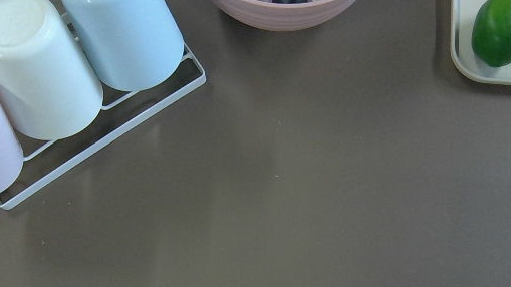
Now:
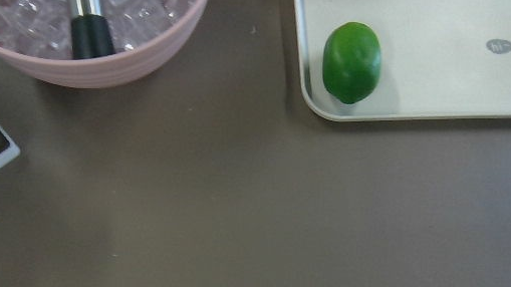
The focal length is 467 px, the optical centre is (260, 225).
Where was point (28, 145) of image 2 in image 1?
[213, 75]
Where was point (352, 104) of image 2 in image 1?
[497, 68]
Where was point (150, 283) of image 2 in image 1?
[301, 202]
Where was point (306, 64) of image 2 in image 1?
[457, 28]
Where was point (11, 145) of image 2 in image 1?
[202, 73]
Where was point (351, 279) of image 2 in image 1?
[474, 223]
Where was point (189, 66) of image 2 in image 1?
[351, 21]
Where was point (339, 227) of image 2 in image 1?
[469, 176]
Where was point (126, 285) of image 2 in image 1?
[282, 200]
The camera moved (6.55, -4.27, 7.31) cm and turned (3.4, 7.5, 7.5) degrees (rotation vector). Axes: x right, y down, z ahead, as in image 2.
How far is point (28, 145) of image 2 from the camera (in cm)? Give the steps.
In image 1: (213, 75)
Lens distortion: small
With the camera's turn undone = (213, 75) rotated by (-3.4, -7.5, -7.5) degrees = (134, 113)
Disparity in x = 134 - 28 = 106 px
Pixels from centre = 134 - 260 = -126 px
Depth = (focal length × move right - pixels from centre × move ahead) / disparity = (467 × 6.55 - (-126) × 7.31) / 106 = (3058.85 - (-921.06)) / 106 = 3979.91 / 106 = 37.5 cm
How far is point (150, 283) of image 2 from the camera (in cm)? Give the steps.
In image 1: (301, 202)
Lens distortion: small
With the camera's turn undone = (301, 202) rotated by (-3.4, -7.5, -7.5) degrees = (238, 229)
Disparity in x = 238 - 150 = 88 px
Pixels from centre = 238 - 260 = -22 px
Depth = (focal length × move right - pixels from centre × move ahead) / disparity = (467 × 6.55 - (-22) × 7.31) / 88 = (3058.85 - (-160.82)) / 88 = 3219.67 / 88 = 36.6 cm
